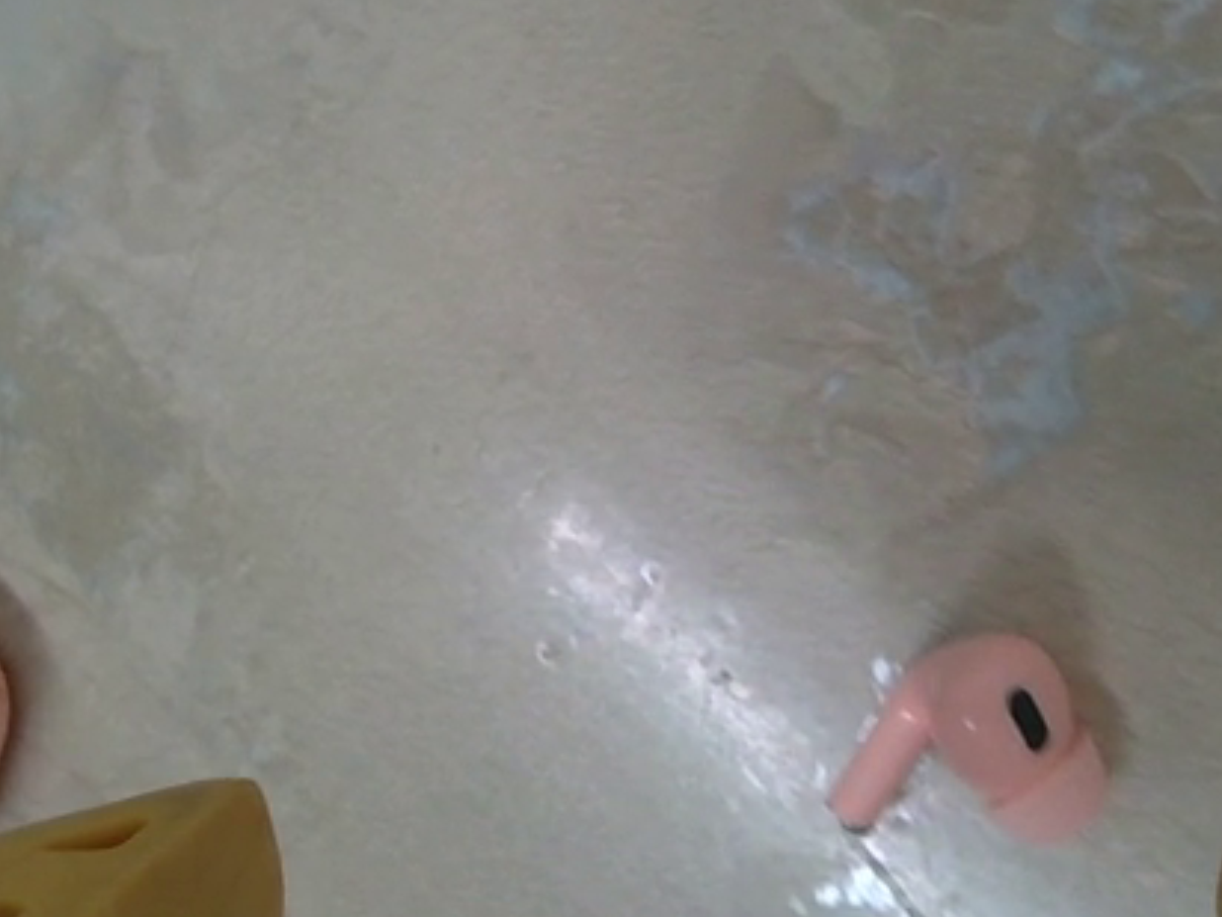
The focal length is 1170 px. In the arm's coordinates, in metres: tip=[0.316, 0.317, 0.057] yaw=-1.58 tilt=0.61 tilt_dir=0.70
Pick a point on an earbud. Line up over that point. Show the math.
Earbud: pixel (986, 743)
Going straight down, the gripper lands at: (900, 711)
Error right in the image ≈ 0.011 m
Error up in the image ≈ -0.001 m
Image right, in the arm's axes = (cos(yaw), sin(yaw)) = (cos(-1.58), sin(-1.58)) = (-0.009, -1.000)
Image up, in the arm's axes = (-sin(yaw), cos(yaw)) = (1.000, -0.009)
Move = error right × image right + error up × image up = 0.011 × (-0.009, -1.000) + (-0.001) × (1.000, -0.009) = (-0.001, -0.011) m
New position = tip + move = (0.316, 0.317) + (-0.001, -0.011) = (0.315, 0.306) m
Length of the move = √((-0.001)² + (-0.011)²) = 0.011 m
Lined up to begin with (within 0.02 m)? 0.011 < 0.02, so yes
